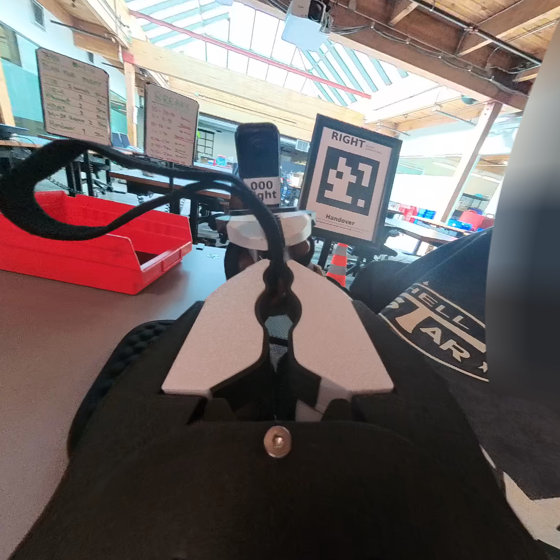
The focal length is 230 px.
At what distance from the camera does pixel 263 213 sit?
0.384 ft

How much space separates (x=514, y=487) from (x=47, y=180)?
206.05 inches

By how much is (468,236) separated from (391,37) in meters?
4.79

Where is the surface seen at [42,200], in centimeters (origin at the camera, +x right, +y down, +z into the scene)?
(-48.3, -16.2, 47.8)

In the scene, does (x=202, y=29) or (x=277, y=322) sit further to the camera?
(x=202, y=29)

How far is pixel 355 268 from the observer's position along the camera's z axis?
2.68m

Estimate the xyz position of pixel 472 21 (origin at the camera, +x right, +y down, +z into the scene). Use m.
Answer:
(2.652, -3.569, 3.239)

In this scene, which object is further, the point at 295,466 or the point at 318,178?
the point at 318,178

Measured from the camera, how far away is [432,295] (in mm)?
283

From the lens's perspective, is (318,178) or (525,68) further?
(525,68)

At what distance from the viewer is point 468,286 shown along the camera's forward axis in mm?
262

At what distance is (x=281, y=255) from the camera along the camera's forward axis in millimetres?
125

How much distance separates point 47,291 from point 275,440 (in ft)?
1.53

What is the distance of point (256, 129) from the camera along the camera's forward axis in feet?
0.75

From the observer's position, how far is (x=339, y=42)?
11.271ft

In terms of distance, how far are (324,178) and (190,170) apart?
22.62 inches

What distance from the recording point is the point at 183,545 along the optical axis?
3.7 centimetres
